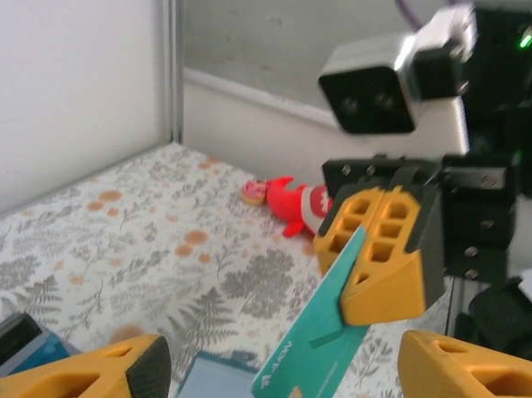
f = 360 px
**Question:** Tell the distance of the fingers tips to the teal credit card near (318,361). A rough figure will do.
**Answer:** Estimated at 6cm.

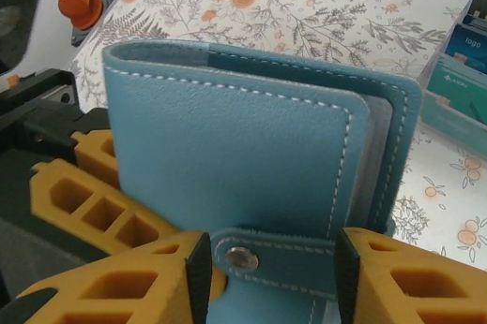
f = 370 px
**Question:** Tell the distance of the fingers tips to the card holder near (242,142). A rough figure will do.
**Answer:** Estimated at 3cm.

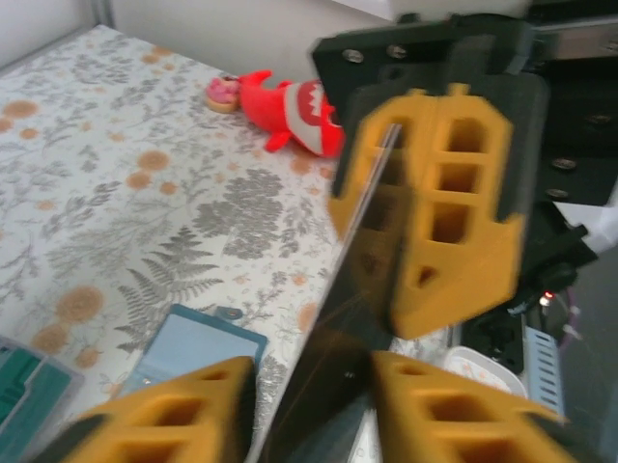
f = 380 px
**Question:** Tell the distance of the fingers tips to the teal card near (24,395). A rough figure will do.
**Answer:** Estimated at 30cm.

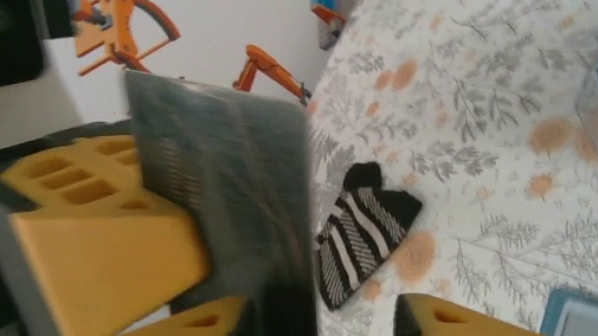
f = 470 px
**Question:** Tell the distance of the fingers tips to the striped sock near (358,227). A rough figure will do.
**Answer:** Estimated at 36cm.

